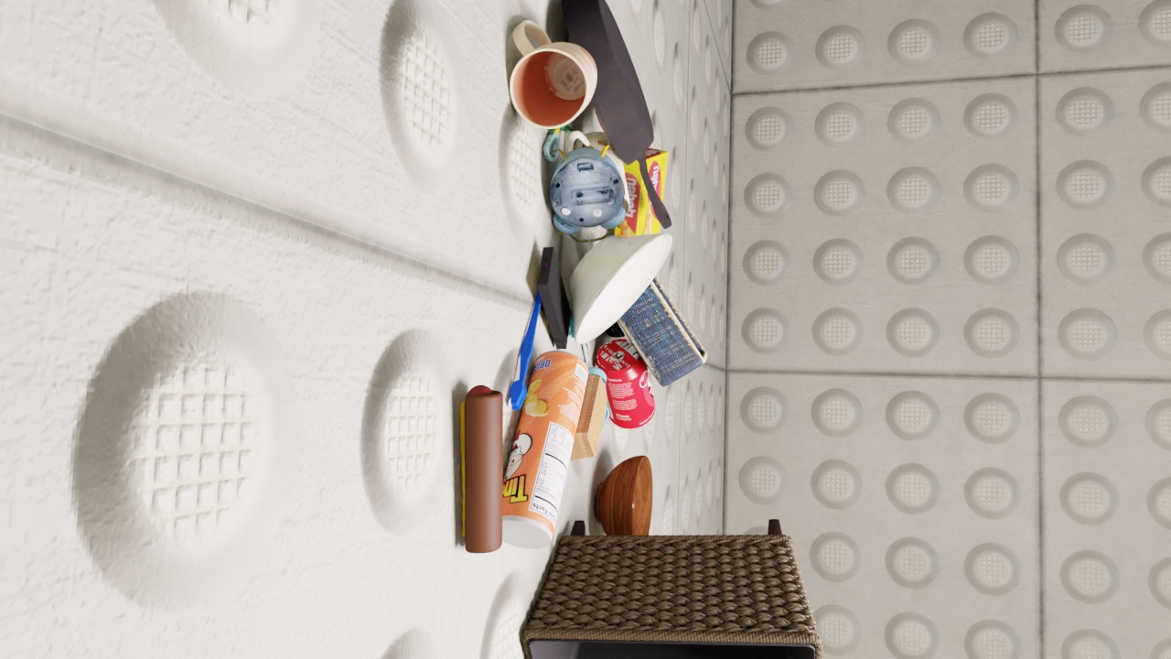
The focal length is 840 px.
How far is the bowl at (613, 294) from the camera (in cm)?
104.7
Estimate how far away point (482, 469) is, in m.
0.744
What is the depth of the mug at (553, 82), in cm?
90.4
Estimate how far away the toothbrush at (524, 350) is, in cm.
92.8
